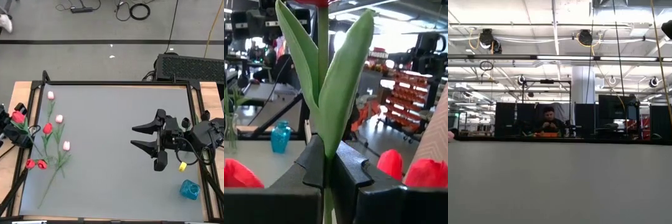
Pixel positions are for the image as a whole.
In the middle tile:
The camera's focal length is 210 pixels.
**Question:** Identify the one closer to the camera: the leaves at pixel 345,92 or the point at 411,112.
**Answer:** Looks like the leaves at pixel 345,92.

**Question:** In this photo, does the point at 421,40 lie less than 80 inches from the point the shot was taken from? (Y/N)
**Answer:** Y

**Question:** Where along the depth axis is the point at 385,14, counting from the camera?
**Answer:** It's 205.3 inches away.

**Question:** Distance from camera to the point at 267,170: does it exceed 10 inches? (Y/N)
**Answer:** Y

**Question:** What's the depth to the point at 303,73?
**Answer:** 3.9 inches.

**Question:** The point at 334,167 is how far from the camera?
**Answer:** Roughly 3.5 inches from the viewpoint.

